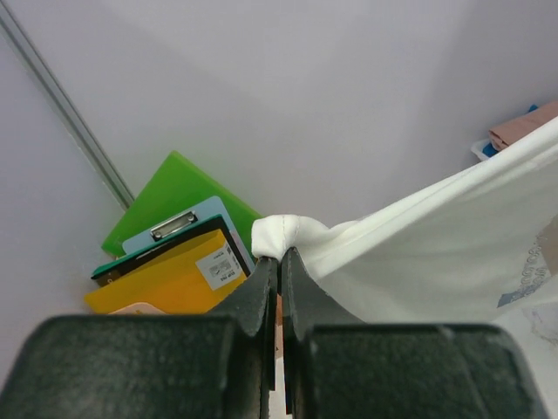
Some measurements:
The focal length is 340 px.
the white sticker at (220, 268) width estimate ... 6.0cm
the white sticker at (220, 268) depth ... 57.5cm
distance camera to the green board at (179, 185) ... 72.8cm
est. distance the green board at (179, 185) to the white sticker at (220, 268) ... 24.4cm
